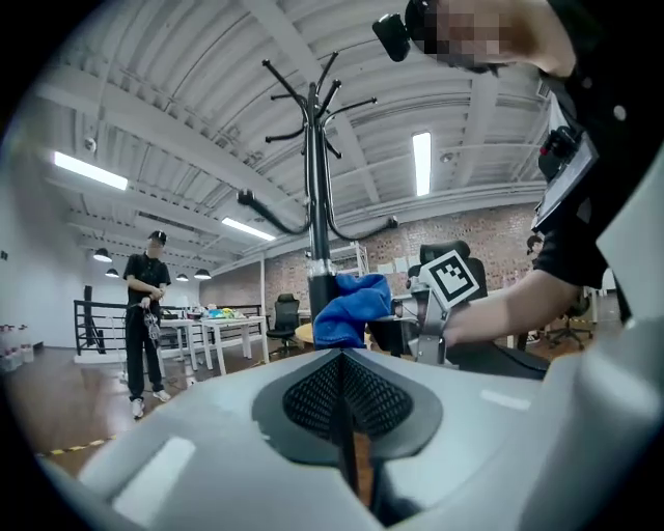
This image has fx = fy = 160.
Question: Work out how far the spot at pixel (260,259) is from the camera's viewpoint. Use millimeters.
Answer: Roughly 4621 mm from the viewpoint.

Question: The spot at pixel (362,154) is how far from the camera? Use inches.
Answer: Maybe 70.0 in.

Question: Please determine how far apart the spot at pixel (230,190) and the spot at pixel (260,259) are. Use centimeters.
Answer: The distance is about 257.2 cm.

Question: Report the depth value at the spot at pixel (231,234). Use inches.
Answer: It's roughly 139.5 in from the lens.

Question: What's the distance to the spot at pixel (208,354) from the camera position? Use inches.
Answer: Roughly 71.5 in from the viewpoint.

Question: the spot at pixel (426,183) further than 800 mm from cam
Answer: Yep

